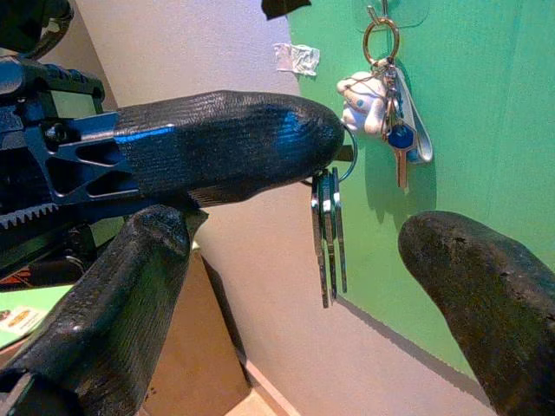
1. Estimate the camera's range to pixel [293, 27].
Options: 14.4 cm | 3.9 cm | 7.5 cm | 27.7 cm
27.7 cm
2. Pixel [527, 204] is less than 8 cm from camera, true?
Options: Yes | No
No
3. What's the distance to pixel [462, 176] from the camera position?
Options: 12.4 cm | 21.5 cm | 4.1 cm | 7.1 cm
21.5 cm
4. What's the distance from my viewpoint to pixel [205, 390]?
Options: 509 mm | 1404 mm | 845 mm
845 mm
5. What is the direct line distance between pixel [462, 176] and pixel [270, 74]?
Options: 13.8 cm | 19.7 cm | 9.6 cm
19.7 cm
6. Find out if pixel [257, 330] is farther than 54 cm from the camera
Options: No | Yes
Yes
